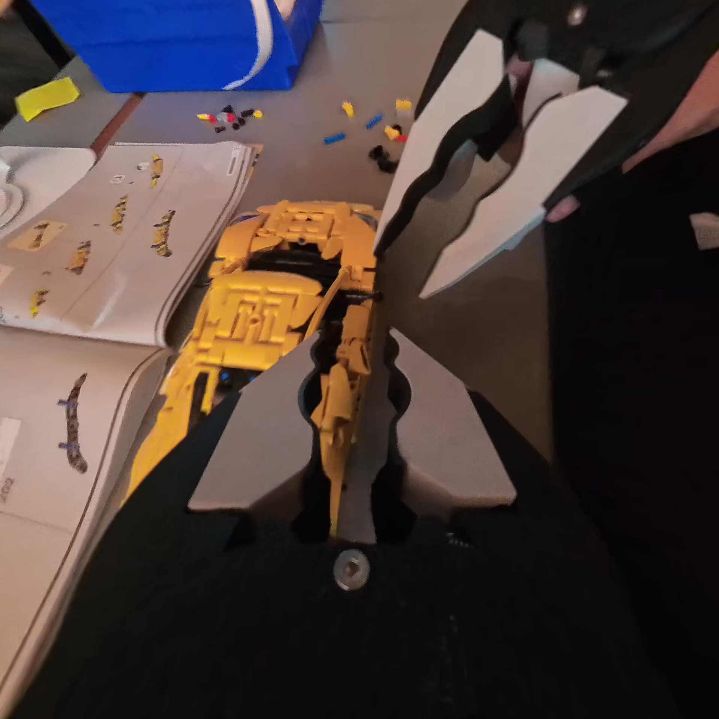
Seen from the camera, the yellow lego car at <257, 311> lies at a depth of 17.2 centimetres.
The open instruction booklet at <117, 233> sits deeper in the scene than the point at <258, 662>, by 25.5 centimetres.
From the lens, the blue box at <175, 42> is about 34.9 centimetres away.
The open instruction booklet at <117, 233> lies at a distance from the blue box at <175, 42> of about 24.9 centimetres.
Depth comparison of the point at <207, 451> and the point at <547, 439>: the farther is the point at <547, 439>.
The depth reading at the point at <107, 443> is 20.5 centimetres.
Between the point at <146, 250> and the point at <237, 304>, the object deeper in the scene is the point at <146, 250>.
